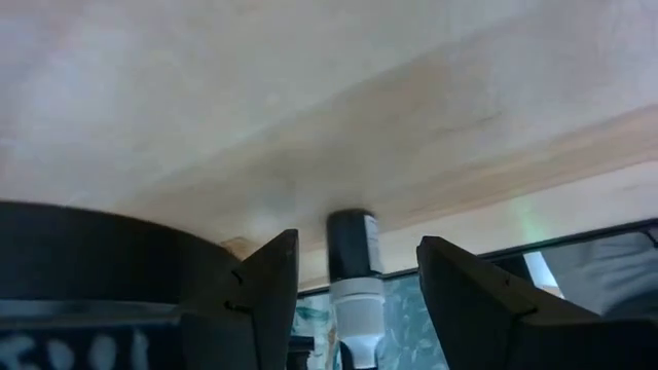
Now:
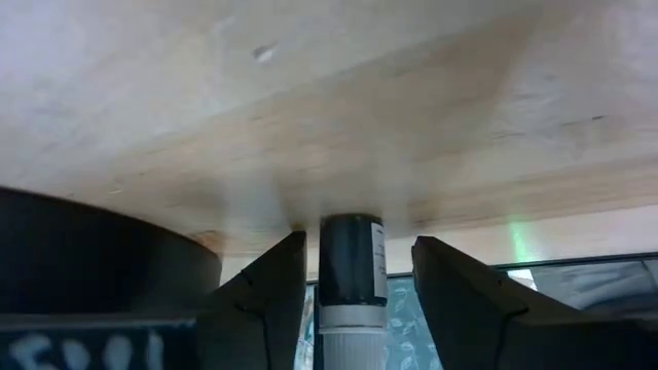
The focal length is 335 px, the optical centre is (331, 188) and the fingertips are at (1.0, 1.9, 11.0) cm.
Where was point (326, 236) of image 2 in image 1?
[332, 230]
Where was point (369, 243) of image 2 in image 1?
[364, 231]
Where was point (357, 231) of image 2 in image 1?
[353, 223]
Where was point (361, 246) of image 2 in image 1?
[357, 234]
